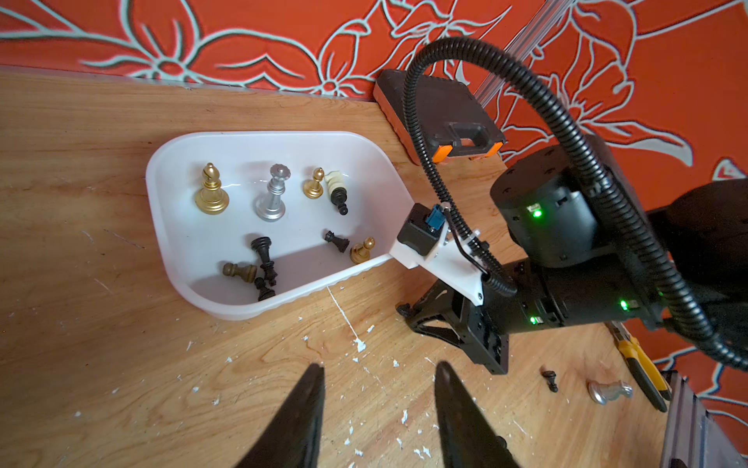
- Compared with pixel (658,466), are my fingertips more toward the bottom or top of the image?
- top
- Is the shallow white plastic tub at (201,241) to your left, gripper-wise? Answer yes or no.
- yes
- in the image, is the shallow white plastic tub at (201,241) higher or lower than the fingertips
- higher
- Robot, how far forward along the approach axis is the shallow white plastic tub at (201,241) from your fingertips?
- 15.6 centimetres
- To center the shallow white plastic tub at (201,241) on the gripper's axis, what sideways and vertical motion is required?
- 17.0 centimetres to the left, then 3.8 centimetres down
